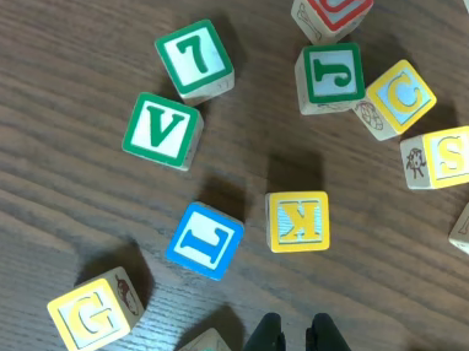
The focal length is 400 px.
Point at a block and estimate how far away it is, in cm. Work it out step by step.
Position in the image: (97, 312)
Edge pixels: (83, 283), (112, 342)
Span in the image = √((112 - 83)² + (342 - 283)²) = 66 px
Physical span ≈ 3.1 cm
Distance from the camera = focal length × physical span / span in the image = 400 × 3.1 / 66 = 18.8 cm
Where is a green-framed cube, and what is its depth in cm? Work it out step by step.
Position in the image: (165, 125)
Edge pixels: (153, 161), (174, 102)
Span in the image = √((174 - 153)² + (161 - 102)²) = 63 px
Physical span ≈ 3.0 cm
Distance from the camera = focal length × physical span / span in the image = 400 × 3.0 / 63 = 19.0 cm
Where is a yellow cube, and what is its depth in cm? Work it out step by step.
Position in the image: (298, 223)
Edge pixels: (269, 223), (328, 220)
Span in the image = √((328 - 269)² + (223 - 220)²) = 59 px
Physical span ≈ 3.0 cm
Distance from the camera = focal length × physical span / span in the image = 400 × 3.0 / 59 = 20.3 cm
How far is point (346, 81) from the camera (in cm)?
20.5
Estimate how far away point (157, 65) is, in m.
0.22
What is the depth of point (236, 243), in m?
0.20
